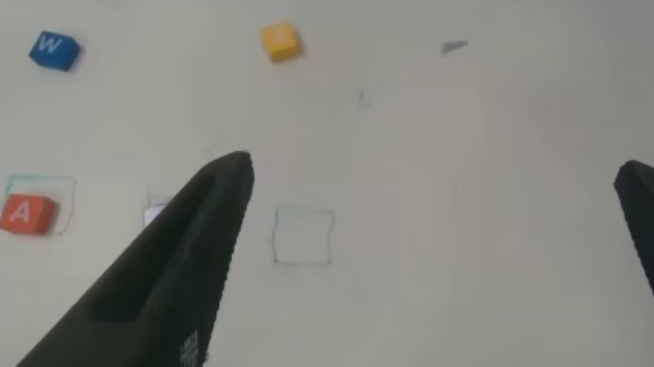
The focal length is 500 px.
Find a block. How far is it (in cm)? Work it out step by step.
Pixel: (28, 209)
Edge pixels: (27, 195), (27, 233)
Apparent size = 233 − 195 = 38 px
Actual size ≈ 3.2 cm
Distance from the camera = focal length × actual size / apparent size = 500 × 3.2 / 38 = 42.1 cm
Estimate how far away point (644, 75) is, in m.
0.48
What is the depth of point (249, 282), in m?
0.40
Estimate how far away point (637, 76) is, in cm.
48.0
